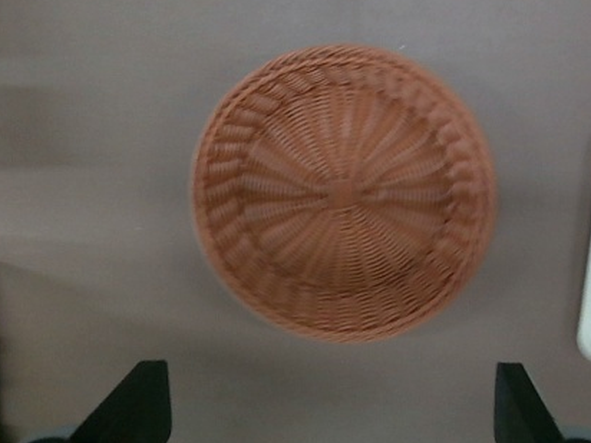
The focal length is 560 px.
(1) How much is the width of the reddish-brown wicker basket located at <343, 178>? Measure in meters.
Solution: 0.289 meters
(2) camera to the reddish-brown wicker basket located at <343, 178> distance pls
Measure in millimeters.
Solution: It's 568 millimeters away.
